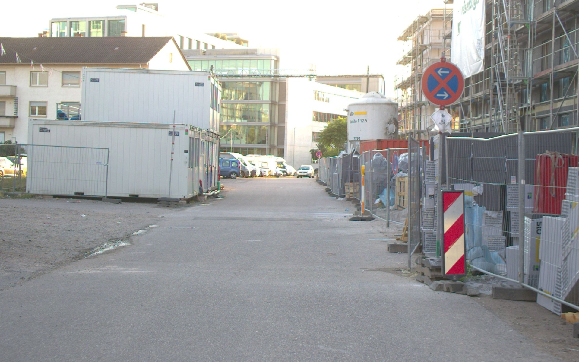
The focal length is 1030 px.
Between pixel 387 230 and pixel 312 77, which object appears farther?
pixel 312 77

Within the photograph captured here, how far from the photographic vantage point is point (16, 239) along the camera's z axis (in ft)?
63.2

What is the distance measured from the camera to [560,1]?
3839cm

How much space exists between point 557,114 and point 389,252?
21195mm

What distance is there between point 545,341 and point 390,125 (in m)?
41.4

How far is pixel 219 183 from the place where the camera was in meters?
51.0

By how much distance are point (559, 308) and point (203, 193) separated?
103 feet

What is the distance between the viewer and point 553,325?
10.6m

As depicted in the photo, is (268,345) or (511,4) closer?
(268,345)

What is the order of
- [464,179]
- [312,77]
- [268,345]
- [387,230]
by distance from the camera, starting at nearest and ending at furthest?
1. [268,345]
2. [464,179]
3. [387,230]
4. [312,77]

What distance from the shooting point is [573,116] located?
36.8 metres

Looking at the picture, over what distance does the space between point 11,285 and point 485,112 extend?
1681 inches

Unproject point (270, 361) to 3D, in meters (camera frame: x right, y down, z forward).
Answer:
(-0.13, 1.45, 8.19)

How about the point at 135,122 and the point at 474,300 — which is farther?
the point at 135,122

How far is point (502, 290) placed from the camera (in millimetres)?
12221

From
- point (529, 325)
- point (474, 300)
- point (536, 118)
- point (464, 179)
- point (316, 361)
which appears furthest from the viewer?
point (536, 118)

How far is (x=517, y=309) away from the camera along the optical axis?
11.7 meters

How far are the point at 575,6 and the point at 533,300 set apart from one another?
2276 cm

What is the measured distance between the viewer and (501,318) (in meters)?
10.9

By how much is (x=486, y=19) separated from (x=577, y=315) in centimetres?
3873

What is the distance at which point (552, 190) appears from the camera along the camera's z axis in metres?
15.4

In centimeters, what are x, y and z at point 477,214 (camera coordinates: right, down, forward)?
(271, 53, 1472)

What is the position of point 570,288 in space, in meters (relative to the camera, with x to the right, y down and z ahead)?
(2.94, 1.15, 10.74)
